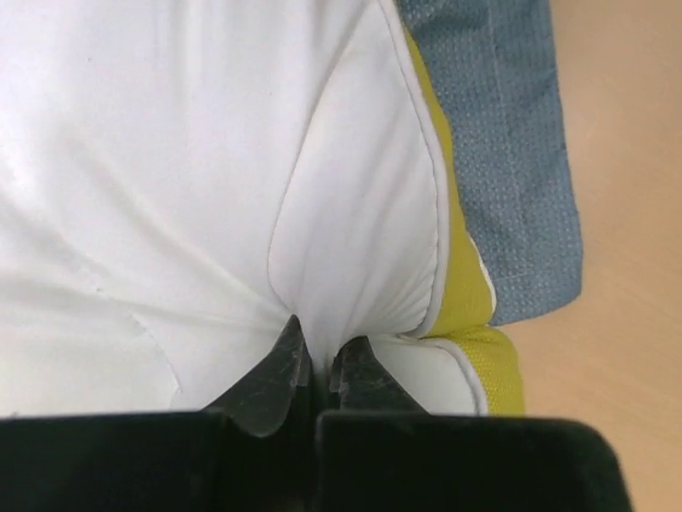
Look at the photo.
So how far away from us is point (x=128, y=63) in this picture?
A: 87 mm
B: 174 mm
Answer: B
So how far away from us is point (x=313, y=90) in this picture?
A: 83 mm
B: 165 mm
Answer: B
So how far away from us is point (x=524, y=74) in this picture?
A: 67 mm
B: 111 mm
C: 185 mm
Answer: C
